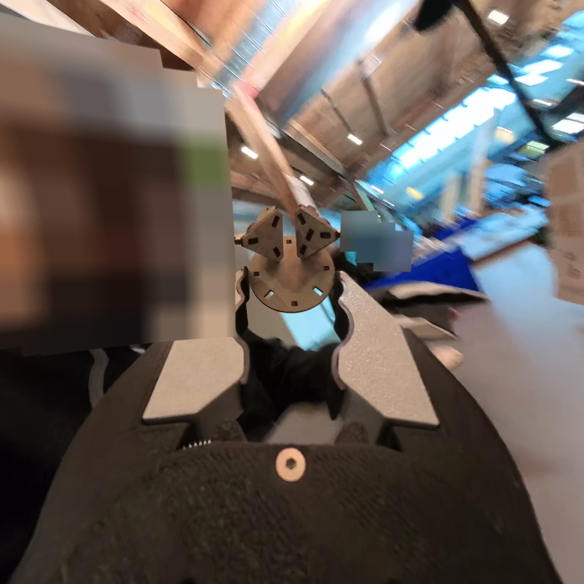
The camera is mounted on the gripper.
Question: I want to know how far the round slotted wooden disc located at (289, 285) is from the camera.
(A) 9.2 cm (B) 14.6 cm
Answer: B

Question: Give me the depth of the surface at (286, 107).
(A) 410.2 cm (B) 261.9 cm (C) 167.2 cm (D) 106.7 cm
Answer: B

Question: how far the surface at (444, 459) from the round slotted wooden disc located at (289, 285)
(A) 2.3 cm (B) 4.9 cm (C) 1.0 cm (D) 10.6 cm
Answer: D

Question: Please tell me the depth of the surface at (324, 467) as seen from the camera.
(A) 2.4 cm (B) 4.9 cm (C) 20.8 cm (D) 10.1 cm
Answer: B

